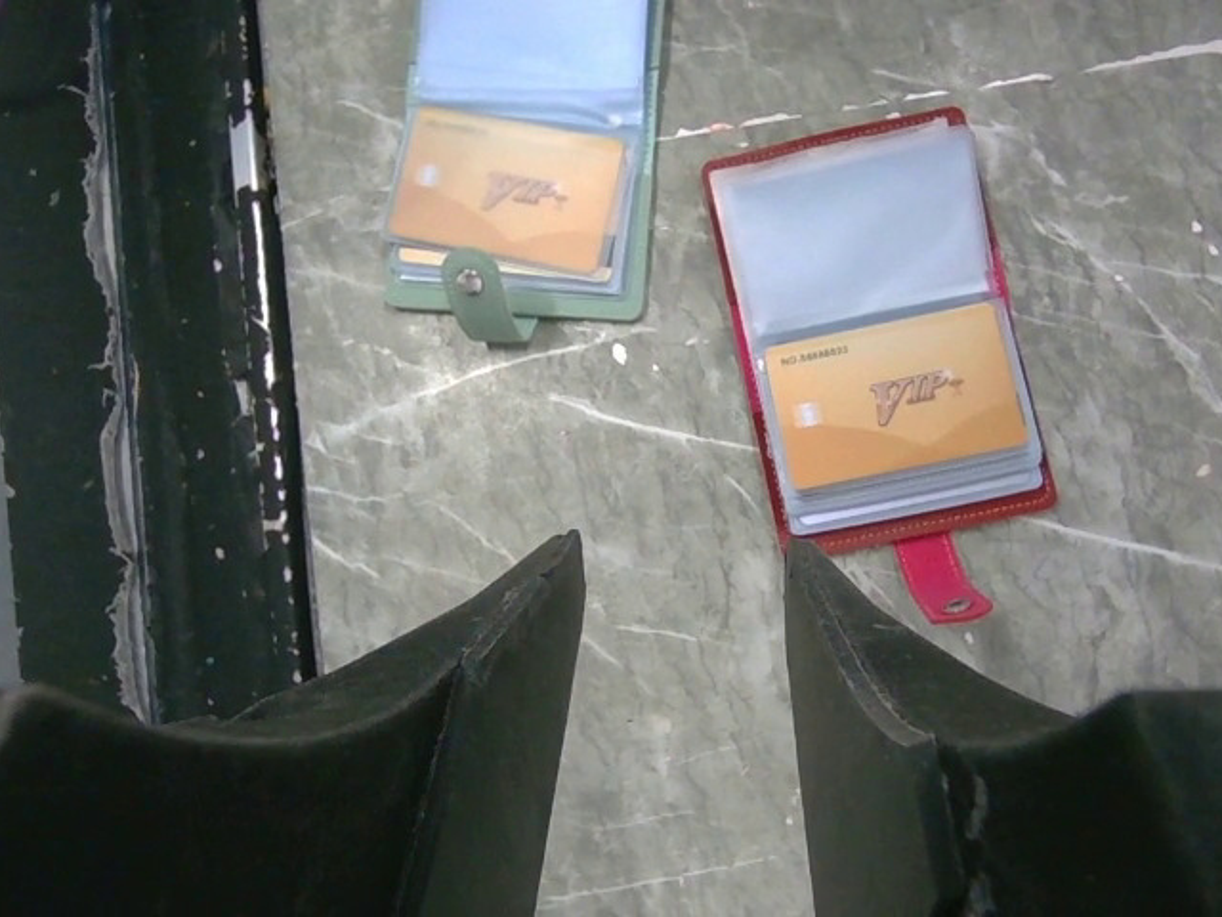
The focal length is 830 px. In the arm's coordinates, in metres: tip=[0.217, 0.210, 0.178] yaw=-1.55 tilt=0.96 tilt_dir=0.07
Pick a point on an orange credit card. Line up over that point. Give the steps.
Orange credit card: at (898, 396)
Going straight down, the gripper lands at: (727, 544)
Gap right in the image ≈ 0.063 m
Gap up in the image ≈ 0.054 m
Image right, in the arm's axes = (cos(yaw), sin(yaw)) = (cos(-1.55), sin(-1.55)) = (0.021, -1.000)
Image up, in the arm's axes = (-sin(yaw), cos(yaw)) = (1.000, 0.021)
Move = gap right * image right + gap up * image up = 0.063 * (0.021, -1.000) + 0.054 * (1.000, 0.021) = (0.055, -0.062) m
Target = tip + move = (0.217, 0.210) + (0.055, -0.062) = (0.272, 0.148) m
Distance to move = sqrt(0.055^2 + (-0.062)^2) = 0.083 m
Lined up to begin with (within 0.02 m)? 0.083 >= 0.02, so no
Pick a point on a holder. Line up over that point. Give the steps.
Holder: at (919, 526)
Going straight down, the gripper lands at: (727, 544)
Gap right in the image ≈ 0.071 m
Gap up in the image ≈ 0.007 m
Image right, in the arm's axes = (cos(yaw), sin(yaw)) = (cos(-1.55), sin(-1.55)) = (0.021, -1.000)
Image up, in the arm's axes = (-sin(yaw), cos(yaw)) = (1.000, 0.021)
Move = gap right * image right + gap up * image up = 0.071 * (0.021, -1.000) + 0.007 * (1.000, 0.021) = (0.008, -0.071) m
Target = tip + move = (0.217, 0.210) + (0.008, -0.071) = (0.225, 0.139) m
Distance to move = sqrt(0.008^2 + (-0.071)^2) = 0.071 m
Lined up to begin with (within 0.02 m)? 0.071 >= 0.02, so no
